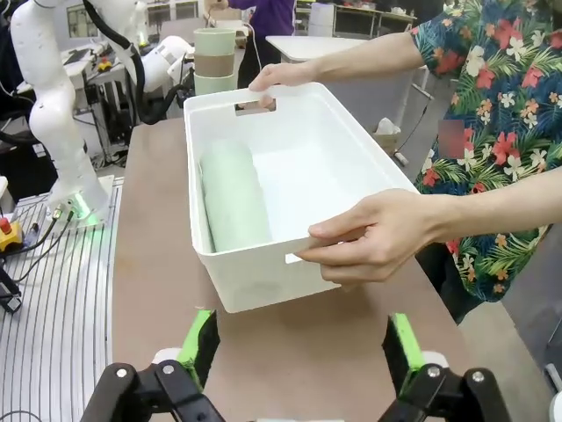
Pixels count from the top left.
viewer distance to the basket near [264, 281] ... 35 cm
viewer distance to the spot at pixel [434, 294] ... 55 cm
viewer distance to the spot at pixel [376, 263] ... 29 cm
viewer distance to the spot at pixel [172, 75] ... 74 cm
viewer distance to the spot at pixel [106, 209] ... 87 cm
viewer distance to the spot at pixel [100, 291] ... 68 cm
